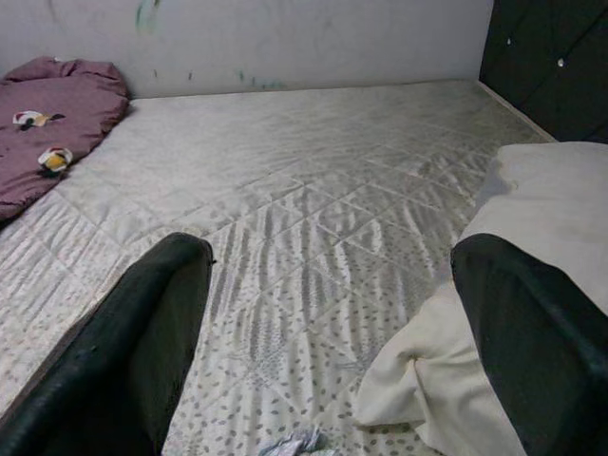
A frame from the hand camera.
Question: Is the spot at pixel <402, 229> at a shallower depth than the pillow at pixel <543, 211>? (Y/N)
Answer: N

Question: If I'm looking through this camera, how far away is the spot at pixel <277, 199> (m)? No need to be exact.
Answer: The spot at pixel <277, 199> sits about 0.83 metres away.

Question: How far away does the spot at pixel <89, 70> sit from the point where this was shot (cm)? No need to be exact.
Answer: Close to 131 centimetres.

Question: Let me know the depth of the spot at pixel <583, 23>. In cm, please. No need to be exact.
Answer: About 87 centimetres from the camera.

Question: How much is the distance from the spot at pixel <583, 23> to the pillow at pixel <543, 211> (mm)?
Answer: Roughly 662 millimetres.

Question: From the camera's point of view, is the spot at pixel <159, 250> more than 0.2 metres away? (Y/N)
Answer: N

